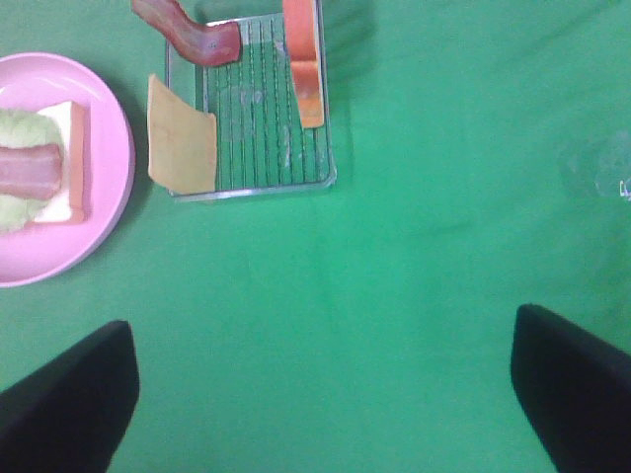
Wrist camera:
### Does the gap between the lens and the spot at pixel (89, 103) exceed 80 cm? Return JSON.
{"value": false}

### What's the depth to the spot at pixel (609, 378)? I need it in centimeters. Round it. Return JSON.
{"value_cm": 9}

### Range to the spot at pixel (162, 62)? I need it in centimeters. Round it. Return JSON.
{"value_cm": 46}

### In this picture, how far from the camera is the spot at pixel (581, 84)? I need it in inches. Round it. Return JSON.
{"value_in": 16}

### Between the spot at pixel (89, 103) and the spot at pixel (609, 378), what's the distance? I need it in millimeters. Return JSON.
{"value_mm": 471}

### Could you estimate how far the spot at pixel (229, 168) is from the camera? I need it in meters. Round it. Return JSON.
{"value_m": 0.43}

